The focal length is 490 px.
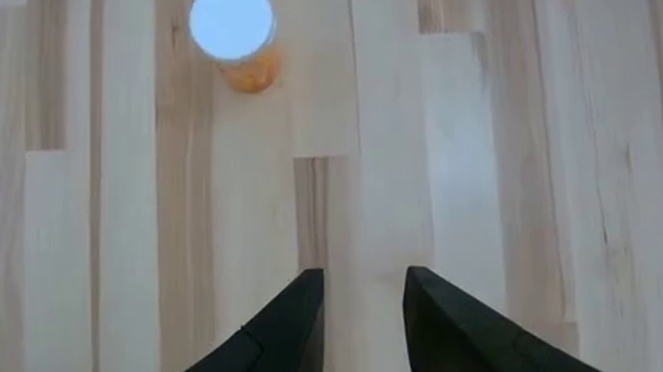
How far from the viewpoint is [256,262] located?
31.3cm

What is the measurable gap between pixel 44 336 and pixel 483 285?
0.283 meters

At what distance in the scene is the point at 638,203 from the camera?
0.321m

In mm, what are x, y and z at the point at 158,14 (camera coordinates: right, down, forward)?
(-118, -117, 334)

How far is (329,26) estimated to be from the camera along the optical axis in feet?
1.099

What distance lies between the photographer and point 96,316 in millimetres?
307

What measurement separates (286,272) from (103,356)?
0.128 meters

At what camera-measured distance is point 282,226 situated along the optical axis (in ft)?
1.038

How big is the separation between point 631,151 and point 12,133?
1.342ft

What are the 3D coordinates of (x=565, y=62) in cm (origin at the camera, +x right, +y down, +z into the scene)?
(15.5, -8.2, 33.3)

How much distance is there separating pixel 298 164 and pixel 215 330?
11.9 cm

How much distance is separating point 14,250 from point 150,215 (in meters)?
0.092

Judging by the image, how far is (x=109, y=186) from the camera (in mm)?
318

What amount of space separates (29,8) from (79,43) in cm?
4.4

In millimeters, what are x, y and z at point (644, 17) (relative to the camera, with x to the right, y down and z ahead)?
(210, -113, 338)

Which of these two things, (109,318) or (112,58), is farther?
(112,58)

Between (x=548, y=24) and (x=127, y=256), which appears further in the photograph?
(x=548, y=24)

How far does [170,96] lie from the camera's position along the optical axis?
32.7cm

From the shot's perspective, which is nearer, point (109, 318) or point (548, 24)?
point (109, 318)

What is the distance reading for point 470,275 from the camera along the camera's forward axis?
313 millimetres

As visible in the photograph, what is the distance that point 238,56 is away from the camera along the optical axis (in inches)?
10.28
